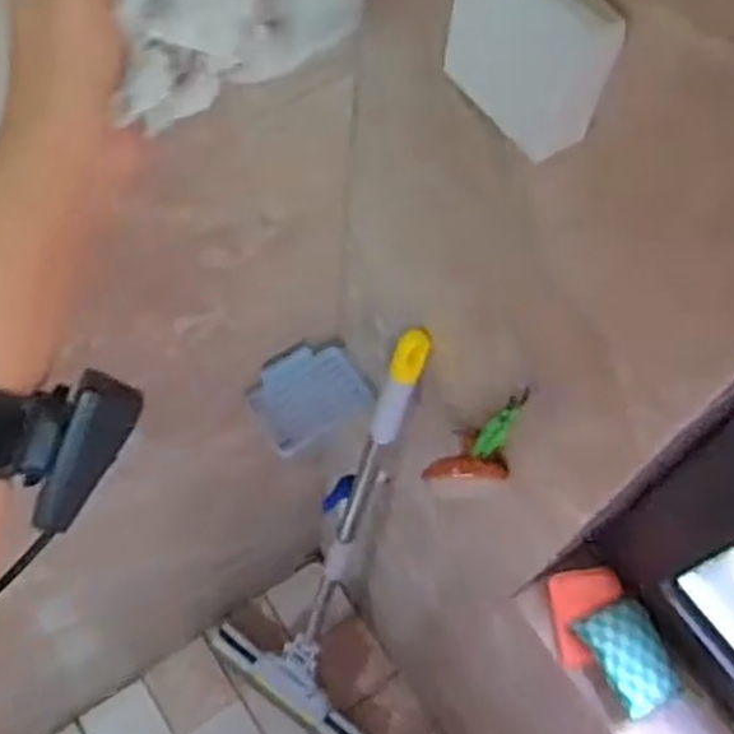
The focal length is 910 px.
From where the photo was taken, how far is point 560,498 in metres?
0.782

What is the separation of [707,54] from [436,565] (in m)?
1.011

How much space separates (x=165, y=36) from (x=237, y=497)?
56.78 inches

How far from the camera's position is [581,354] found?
2.071 feet

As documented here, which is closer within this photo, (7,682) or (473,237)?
(473,237)

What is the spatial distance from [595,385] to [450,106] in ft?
0.702

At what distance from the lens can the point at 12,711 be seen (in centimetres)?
163.2

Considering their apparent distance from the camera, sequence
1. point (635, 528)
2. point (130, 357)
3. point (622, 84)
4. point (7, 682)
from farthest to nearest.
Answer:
point (7, 682) → point (635, 528) → point (130, 357) → point (622, 84)

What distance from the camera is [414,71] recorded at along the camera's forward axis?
0.590m

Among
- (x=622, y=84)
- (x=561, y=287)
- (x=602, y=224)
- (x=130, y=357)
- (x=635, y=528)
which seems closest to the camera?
(x=622, y=84)

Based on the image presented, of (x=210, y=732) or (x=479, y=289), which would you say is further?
(x=210, y=732)

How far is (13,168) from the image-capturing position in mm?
347

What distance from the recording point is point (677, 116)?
0.437 m

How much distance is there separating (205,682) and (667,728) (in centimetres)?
102.2

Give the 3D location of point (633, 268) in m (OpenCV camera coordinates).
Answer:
(0.153, -0.058, 0.531)

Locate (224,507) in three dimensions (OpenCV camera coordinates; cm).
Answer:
(-27.0, 26.5, 171.5)

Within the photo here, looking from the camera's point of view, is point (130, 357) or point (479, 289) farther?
point (130, 357)

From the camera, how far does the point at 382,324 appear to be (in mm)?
915

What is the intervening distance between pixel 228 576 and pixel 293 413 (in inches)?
32.90

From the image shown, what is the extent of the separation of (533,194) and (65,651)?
1.433m

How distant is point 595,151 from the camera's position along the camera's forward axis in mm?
498

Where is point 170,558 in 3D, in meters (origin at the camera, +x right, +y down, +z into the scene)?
(-0.375, 0.362, 1.714)

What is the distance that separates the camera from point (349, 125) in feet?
2.381
